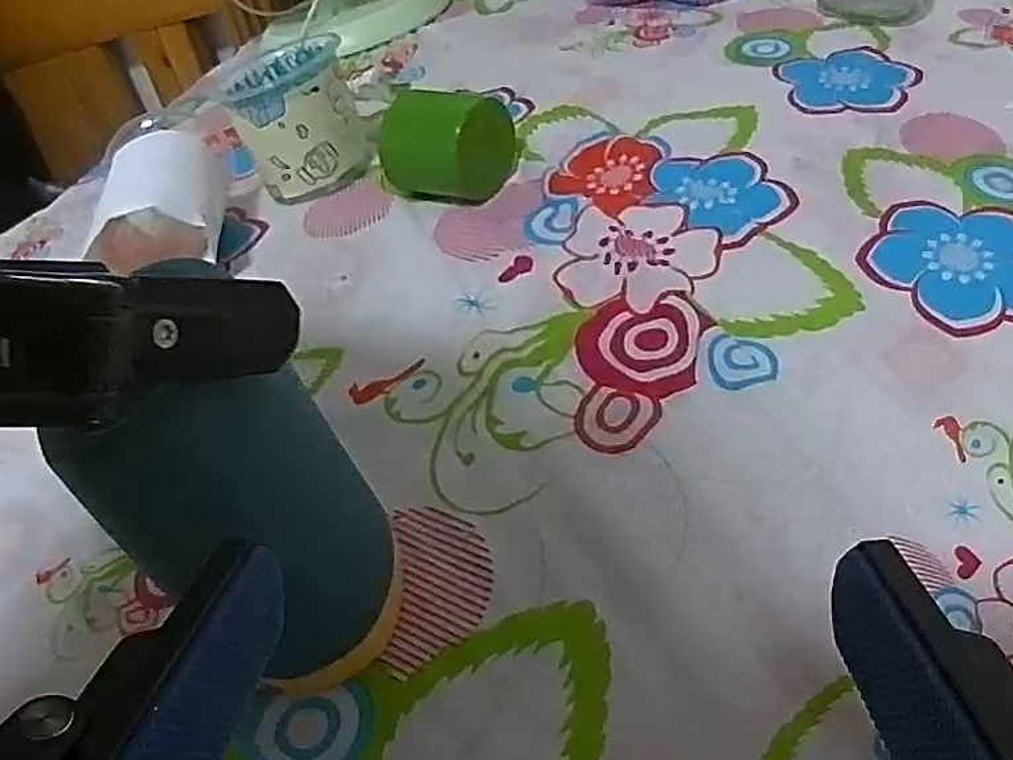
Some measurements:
To grasp the small green cup, the gripper must open about 2.7 inches.
